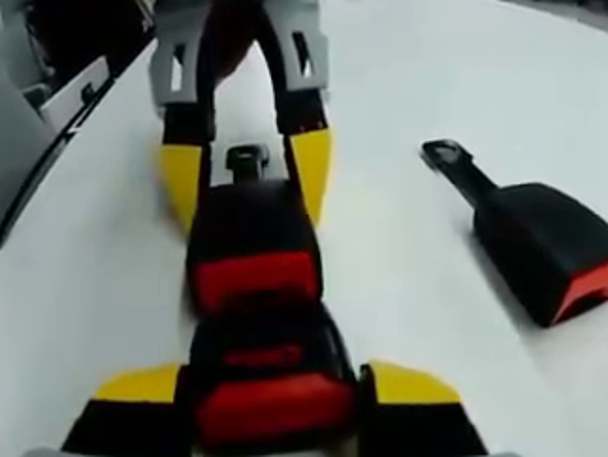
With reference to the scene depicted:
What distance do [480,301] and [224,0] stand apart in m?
0.20

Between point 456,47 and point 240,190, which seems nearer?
point 240,190

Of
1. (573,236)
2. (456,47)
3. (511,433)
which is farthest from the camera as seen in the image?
(456,47)

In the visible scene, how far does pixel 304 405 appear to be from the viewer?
0.10 m

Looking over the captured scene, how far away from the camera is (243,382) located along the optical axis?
10.4cm

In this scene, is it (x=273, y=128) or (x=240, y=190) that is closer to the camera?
(x=240, y=190)

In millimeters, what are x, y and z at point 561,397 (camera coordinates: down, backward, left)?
(63, -112, -94)

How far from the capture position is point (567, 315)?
0.13 metres

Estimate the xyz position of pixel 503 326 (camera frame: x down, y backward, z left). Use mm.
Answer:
(40, -141, -80)

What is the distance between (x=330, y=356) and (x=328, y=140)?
112mm

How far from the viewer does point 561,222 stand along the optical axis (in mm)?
142

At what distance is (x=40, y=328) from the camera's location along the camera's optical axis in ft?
0.48

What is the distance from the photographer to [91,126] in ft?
1.10

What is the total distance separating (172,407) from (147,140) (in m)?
0.26

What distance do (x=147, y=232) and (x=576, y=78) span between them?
52.2 centimetres

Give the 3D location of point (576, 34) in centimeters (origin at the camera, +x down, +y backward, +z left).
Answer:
(-41.4, -66.3, -64.0)

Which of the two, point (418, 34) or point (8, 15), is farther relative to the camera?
point (8, 15)

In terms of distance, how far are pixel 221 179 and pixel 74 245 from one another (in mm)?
98

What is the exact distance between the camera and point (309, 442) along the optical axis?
111 millimetres

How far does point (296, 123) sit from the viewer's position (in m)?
0.19

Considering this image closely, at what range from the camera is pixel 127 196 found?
23.1 cm

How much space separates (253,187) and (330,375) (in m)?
0.10

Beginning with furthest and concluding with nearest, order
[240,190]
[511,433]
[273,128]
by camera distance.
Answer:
[273,128], [240,190], [511,433]
